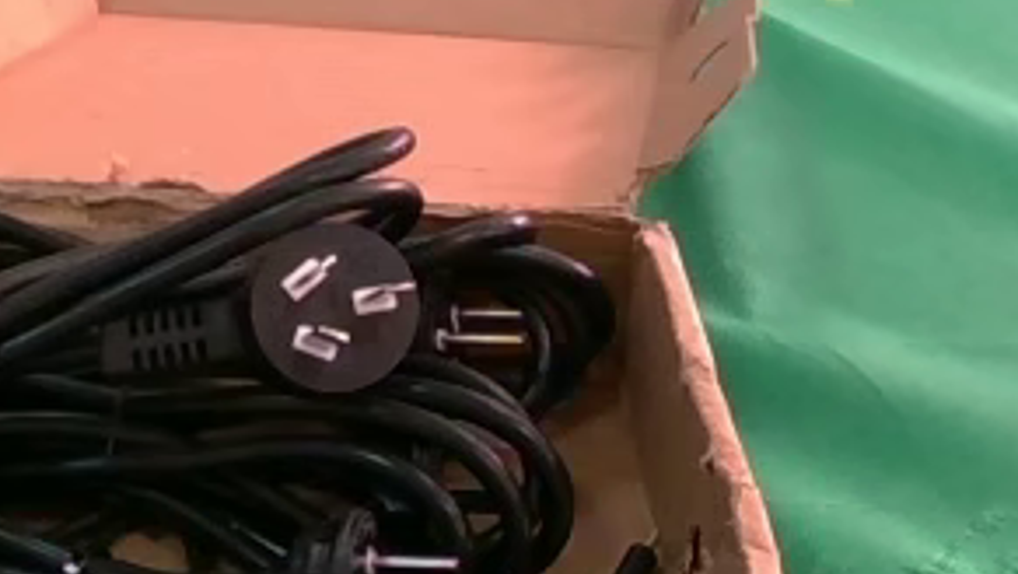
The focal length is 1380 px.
Does the plug surpass 0.057 metres in width?
Answer: no
Distance of the plug from the lens? No need to be exact.
Answer: 0.30 metres
